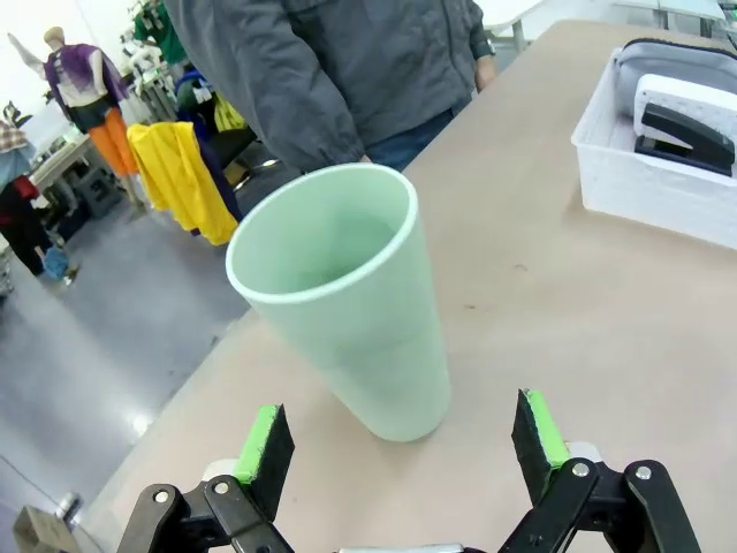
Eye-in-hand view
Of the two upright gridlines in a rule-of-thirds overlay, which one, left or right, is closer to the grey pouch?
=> Right.
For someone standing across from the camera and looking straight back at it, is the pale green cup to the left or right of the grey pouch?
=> Right.
